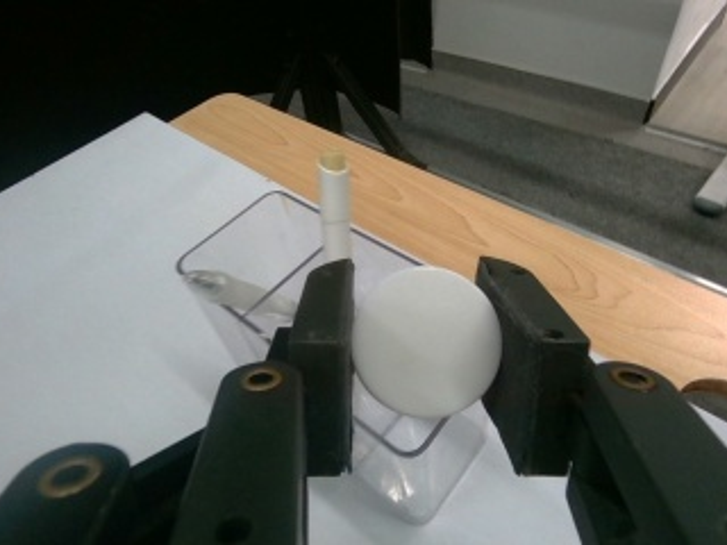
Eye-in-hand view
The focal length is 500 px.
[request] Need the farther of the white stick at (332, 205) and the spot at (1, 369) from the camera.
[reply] spot at (1, 369)
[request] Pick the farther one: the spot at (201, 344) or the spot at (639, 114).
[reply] spot at (639, 114)
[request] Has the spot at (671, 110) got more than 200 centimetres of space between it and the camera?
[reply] no
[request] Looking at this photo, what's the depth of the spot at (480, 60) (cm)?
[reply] 165
